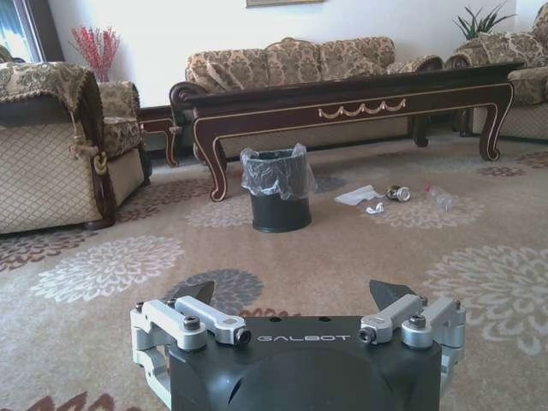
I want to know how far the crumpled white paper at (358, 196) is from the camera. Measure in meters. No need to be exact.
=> 1.5 m
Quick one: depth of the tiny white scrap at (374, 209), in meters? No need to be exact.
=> 1.3 m
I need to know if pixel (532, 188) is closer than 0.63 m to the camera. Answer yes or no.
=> No
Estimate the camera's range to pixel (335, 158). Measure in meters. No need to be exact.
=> 2.5 m
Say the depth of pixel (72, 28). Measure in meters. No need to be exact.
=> 3.2 m
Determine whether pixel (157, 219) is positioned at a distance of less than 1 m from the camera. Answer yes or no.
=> No
